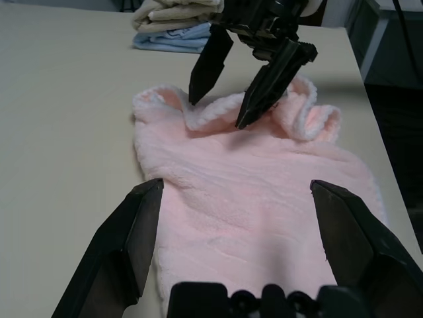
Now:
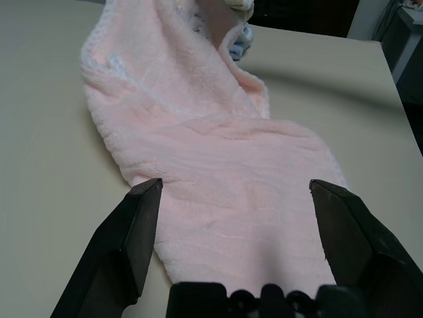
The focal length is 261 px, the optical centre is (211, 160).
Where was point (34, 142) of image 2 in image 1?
[26, 141]
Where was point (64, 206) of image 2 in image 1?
[61, 192]
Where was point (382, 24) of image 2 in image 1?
[352, 11]
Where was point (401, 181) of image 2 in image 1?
[359, 148]
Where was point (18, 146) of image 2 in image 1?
[10, 145]
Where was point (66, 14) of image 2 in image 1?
[41, 19]
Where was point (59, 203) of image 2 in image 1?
[56, 190]
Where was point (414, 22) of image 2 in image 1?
[380, 7]
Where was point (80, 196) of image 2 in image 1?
[74, 183]
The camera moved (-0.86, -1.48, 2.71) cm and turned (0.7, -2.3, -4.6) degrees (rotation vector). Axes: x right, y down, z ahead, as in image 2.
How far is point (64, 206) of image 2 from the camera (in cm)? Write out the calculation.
Same point in image 1: (61, 192)
Lens distortion: small
Corrected for the turn = (61, 192) rotated by (-0.7, 2.3, 4.6) degrees = (72, 183)
Disparity in y = 183 - 206 = -23 px
Pixels from centre = 183 - 160 = 23 px
Depth = (focal length * move down - pixels from centre * move ahead) / disparity = (261 * (-1.48) - 23 * 2.71) / (-23) = (-386.28 - 62.33) / (-23) = -448.61 / (-23) = 19.5 cm
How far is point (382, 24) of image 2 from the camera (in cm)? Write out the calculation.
Same point in image 1: (352, 11)
Lens distortion: small
Corrected for the turn = (352, 11) rotated by (-0.7, 2.3, 4.6) degrees = (377, 24)
Disparity in x = 377 - 382 = -5 px, too small to triangulate
Depth by eye ≈ 142.3 cm
